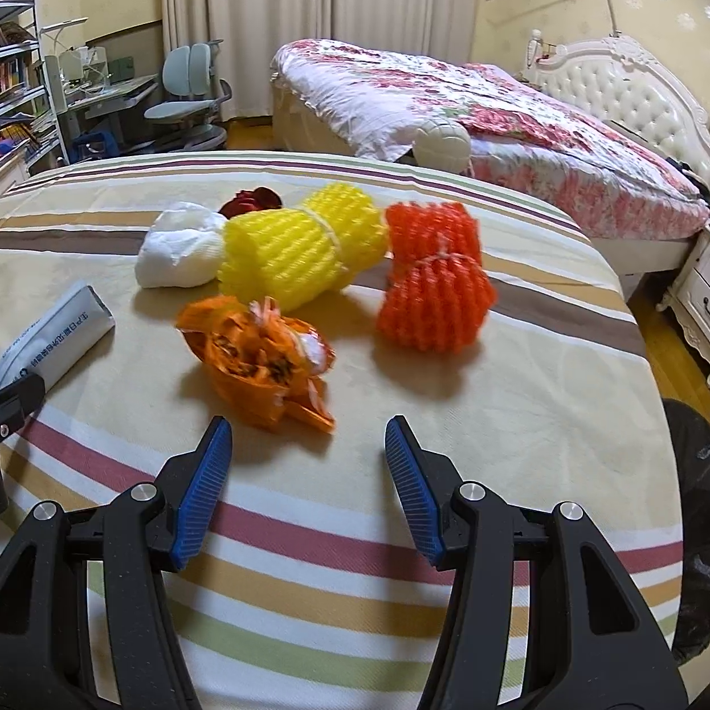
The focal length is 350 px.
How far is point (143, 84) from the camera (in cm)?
156.7
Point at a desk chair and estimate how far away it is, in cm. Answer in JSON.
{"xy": [189, 89], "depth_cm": 181.2}
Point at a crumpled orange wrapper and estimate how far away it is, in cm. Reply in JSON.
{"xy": [257, 362], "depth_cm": 11.5}
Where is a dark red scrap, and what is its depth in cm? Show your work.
Position in the image: (252, 200)
Edges: (220, 208), (278, 195)
Size in pixels = sqrt((278 - 220)**2 + (208 - 195)**2) = 59 px
Real size ~ 3.6 cm
Depth = focal length * real size / size in pixels = 350 * 3.6 / 59 = 21.4 cm
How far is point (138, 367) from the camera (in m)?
0.15
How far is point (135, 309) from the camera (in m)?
0.17
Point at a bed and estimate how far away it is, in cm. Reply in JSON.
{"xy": [480, 111], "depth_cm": 52.9}
